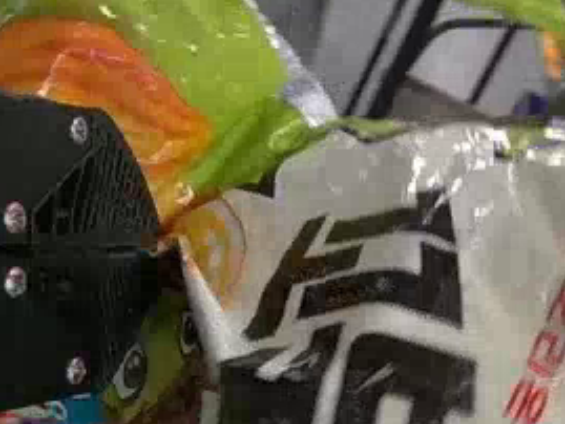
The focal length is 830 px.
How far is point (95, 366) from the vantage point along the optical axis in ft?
0.500

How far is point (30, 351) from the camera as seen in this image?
14.0cm

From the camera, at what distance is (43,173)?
144mm

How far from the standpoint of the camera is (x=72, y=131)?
15.1cm

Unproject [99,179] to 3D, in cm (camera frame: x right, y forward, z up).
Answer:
(-3.2, 15.7, 0.6)

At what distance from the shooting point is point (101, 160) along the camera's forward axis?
0.157 metres

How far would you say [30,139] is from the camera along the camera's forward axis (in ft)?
0.468

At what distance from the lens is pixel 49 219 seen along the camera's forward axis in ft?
0.474

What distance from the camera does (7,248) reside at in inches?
5.34

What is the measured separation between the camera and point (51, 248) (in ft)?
0.472
